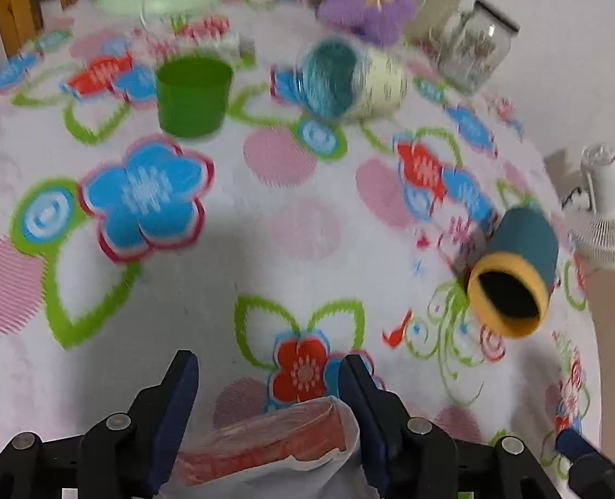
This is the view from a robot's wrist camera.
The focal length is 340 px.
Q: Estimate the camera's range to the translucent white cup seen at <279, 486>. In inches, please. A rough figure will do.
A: 3 in
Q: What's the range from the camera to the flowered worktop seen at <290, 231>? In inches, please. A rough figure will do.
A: 8 in
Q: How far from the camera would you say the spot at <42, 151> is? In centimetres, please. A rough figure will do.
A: 18 cm
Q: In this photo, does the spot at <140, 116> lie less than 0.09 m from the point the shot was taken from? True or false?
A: false
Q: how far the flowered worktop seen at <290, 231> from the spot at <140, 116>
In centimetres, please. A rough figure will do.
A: 14 cm
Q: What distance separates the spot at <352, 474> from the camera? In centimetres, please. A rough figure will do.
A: 8 cm
